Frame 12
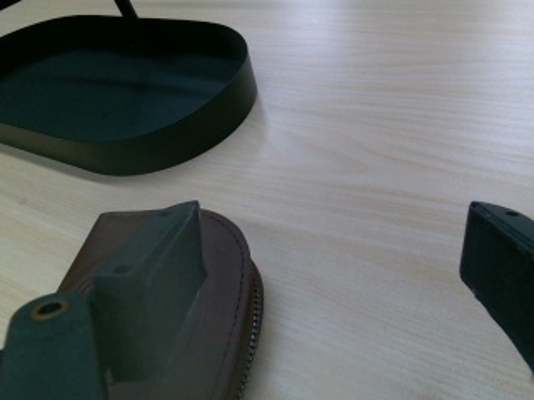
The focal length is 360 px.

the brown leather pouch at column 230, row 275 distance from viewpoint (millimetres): 144
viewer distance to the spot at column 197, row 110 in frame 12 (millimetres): 225
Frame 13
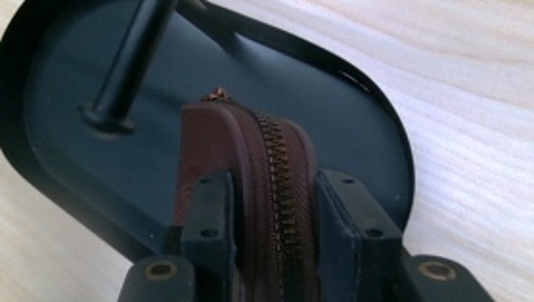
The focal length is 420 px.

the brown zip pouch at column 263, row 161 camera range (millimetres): 126
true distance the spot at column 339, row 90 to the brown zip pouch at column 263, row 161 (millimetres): 122
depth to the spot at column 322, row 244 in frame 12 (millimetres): 180
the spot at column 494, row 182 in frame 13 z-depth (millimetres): 210
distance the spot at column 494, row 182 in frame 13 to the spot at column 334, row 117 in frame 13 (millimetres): 85
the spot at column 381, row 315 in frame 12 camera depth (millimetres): 151
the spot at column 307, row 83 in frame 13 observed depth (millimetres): 242
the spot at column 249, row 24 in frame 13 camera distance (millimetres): 240
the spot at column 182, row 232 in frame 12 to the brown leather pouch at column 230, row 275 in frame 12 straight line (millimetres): 62
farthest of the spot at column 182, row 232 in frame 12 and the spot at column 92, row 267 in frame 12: spot at column 92, row 267 in frame 12
